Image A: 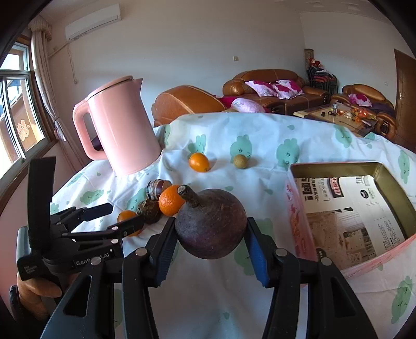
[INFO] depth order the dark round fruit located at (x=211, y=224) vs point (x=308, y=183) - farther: Point (x=308, y=183).
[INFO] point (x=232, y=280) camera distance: 0.136 m.
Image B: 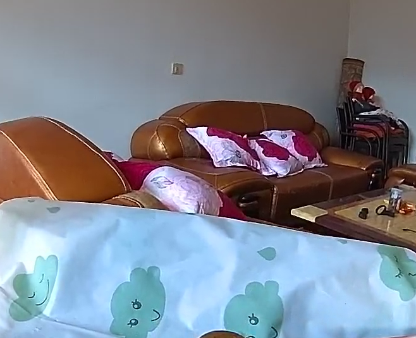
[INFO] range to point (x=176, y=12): 2.836 m.
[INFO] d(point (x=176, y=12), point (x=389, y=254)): 2.886 m.
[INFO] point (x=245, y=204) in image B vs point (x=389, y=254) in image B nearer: Point (x=389, y=254) in image B.
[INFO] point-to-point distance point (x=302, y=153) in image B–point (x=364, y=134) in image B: 1.245 m.
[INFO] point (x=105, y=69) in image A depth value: 1.410 m.
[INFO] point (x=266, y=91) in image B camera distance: 3.633 m.
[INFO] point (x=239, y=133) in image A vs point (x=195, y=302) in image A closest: Point (x=195, y=302) in image A.
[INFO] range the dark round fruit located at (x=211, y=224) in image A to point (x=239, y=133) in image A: 0.256 m.
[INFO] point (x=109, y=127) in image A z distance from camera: 0.277 m.
